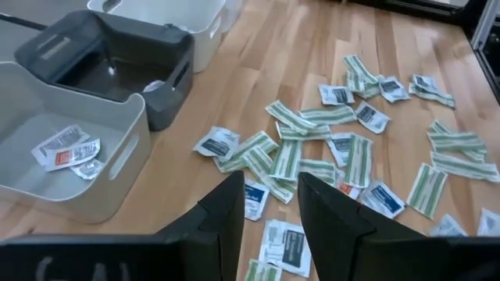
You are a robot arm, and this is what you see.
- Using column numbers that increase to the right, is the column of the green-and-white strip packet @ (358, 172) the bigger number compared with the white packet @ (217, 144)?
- Yes.
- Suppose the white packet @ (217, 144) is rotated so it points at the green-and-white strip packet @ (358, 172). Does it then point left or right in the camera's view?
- Right.
